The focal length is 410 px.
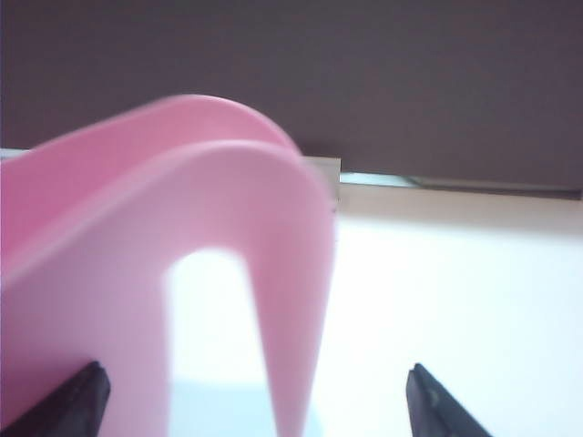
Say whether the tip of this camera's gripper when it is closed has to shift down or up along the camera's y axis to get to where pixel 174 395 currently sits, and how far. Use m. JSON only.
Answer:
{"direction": "down", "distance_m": 0.086}

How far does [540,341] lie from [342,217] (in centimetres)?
25.2

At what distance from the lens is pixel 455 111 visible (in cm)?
51.9

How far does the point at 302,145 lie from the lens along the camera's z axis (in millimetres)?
576

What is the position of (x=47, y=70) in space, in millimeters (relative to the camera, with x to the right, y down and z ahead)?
(-350, -206, 584)

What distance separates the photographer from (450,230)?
48.4 cm

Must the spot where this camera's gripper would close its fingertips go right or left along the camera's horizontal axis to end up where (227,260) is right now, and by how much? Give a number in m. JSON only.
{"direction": "left", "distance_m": 0.064}

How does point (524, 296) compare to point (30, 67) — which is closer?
point (524, 296)

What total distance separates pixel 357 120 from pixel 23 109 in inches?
19.70

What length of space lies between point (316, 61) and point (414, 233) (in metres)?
0.241

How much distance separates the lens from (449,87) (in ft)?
1.655

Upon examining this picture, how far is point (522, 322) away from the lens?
34.7 centimetres

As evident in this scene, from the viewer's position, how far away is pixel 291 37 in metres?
0.505

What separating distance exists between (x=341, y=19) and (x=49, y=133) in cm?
47.0

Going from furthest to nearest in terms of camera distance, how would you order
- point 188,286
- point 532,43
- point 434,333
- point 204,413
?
point 532,43 > point 188,286 > point 434,333 > point 204,413

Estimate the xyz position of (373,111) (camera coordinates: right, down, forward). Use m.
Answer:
(0.099, -0.136, 0.534)

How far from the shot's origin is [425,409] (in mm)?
89

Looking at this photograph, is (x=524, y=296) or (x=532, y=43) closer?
(x=524, y=296)

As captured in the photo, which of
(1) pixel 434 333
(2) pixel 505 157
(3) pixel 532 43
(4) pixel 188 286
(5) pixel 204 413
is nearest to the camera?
(5) pixel 204 413

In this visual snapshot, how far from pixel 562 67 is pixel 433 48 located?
0.483 ft

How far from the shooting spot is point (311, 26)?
19.47 inches

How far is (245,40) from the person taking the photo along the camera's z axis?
516mm

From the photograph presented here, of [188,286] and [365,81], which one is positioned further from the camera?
[365,81]

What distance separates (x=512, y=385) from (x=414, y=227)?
0.744 feet

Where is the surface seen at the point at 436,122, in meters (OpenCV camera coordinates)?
(0.178, -0.121, 0.529)

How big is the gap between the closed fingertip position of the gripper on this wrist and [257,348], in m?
0.239

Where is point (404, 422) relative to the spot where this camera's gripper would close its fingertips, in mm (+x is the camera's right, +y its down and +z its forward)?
(78, 95, 171)
